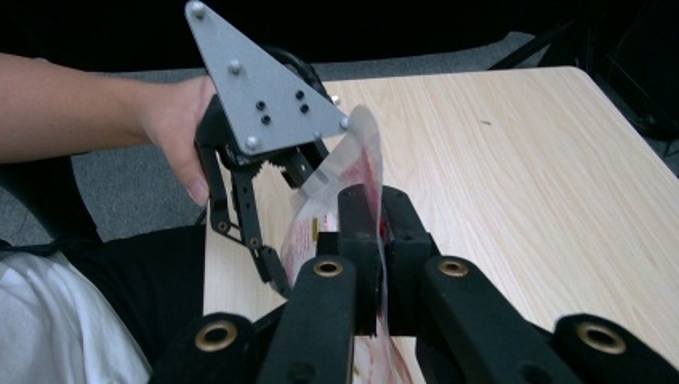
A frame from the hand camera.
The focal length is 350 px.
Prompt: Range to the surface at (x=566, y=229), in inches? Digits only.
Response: 15.6

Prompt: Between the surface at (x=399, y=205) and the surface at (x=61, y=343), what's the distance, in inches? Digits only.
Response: 14.3

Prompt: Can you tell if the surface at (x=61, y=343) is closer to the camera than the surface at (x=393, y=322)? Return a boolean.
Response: False

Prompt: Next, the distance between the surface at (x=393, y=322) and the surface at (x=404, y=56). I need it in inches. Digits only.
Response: 57.6

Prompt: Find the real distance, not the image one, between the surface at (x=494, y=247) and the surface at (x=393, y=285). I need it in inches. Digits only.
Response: 13.4

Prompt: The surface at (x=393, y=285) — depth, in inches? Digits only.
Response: 3.2

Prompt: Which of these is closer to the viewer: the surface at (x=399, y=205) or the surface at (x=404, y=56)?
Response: surface at (x=399, y=205)

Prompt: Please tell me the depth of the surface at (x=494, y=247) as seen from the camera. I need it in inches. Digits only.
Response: 15.0

